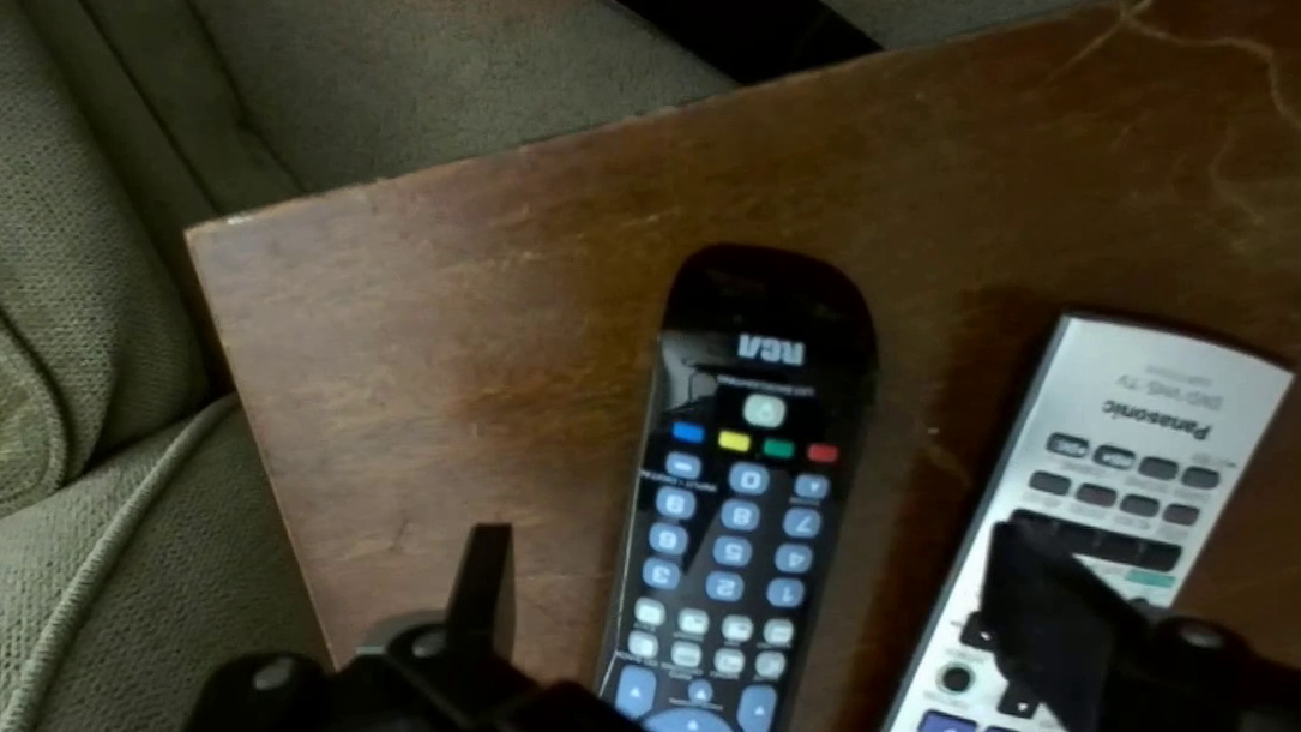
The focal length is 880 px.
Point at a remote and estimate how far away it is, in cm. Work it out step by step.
Position in the image: (766, 340)
Edges: (634, 479), (837, 529)
Apparent span = sqrt((837 - 634)^2 + (529 - 479)^2) = 209 px
True span: about 4.7 cm
Distance from the camera = focal length * true span / apparent span = 880 * 4.7 / 209 = 19.8 cm
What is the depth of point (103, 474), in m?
0.38
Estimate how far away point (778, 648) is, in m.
0.20
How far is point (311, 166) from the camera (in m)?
0.77
